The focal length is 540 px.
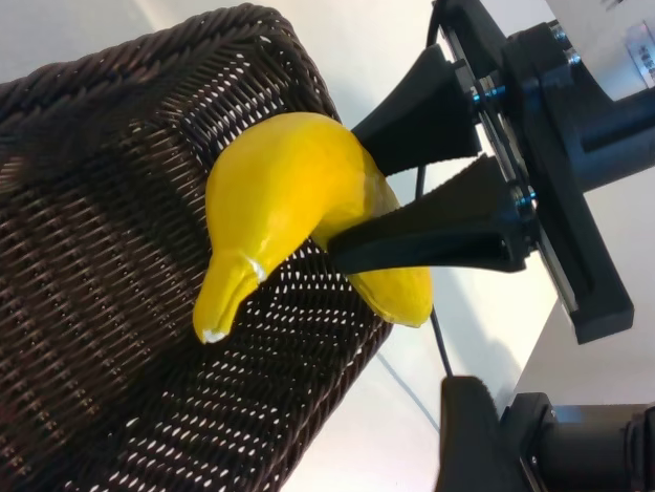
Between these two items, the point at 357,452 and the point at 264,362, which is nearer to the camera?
the point at 264,362

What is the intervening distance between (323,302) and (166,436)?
0.327 feet

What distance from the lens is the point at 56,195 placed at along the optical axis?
23.8cm

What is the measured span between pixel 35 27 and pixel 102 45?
31 mm

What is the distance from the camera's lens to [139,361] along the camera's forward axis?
26.0 cm

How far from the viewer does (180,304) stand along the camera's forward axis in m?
0.280

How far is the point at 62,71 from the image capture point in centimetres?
18.3

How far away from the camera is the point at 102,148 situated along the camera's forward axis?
25.3cm

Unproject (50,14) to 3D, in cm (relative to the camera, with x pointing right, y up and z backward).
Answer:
(-12.4, 10.4, -24.5)

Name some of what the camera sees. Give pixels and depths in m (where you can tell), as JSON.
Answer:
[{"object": "banana", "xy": [286, 192]}, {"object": "basket", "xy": [99, 255], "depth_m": 0.250}]

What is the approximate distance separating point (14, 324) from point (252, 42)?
0.503ft

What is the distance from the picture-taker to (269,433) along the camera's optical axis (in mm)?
234

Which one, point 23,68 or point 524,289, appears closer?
point 23,68

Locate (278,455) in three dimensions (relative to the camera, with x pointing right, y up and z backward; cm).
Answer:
(-2.0, -8.5, -22.4)

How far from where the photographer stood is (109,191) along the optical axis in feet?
0.840

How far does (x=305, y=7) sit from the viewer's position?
395 mm

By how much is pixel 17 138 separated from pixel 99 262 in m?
0.079

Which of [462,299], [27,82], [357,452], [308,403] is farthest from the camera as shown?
[462,299]
